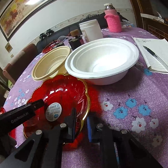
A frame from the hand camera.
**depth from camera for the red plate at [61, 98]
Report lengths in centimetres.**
16.7

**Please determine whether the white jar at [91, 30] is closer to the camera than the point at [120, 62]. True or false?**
False

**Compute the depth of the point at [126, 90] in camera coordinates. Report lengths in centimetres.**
12.9

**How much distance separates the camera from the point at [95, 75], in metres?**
0.102

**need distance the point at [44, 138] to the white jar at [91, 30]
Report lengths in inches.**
13.7

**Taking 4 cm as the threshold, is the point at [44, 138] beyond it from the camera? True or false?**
True

